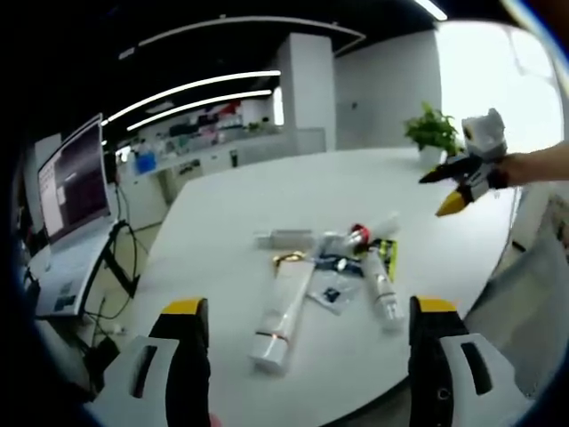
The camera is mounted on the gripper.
I'm wondering how far the surface at (348,329) is from the surface at (348,358).
A) 4.4 cm
B) 6.4 cm
-> A
I'm wondering how far the surface at (260,115) is from the surface at (462,233).
A) 361.6 cm
B) 141.6 cm
C) 577.9 cm
D) 226.3 cm
-> C
I'm wondering how far the surface at (389,169) is from the surface at (274,205).
A) 29.5 cm
B) 62.0 cm
-> B
What's the z-distance of the surface at (348,358) from the camera?
A) 38.0 cm
B) 17.6 cm
-> B
How far into the scene is the surface at (164,221), counting from the camera?
A) 52.3 cm
B) 35.8 cm
-> A
Camera distance of the surface at (389,169)?
A) 83.8 cm
B) 139.7 cm
-> A
Which is the far one, the surface at (348,329) or the surface at (274,205)?
A) the surface at (274,205)
B) the surface at (348,329)
-> A
Need depth of the surface at (260,115) from the camera.
A) 1625.2 cm
B) 491.4 cm
C) 893.6 cm
-> B
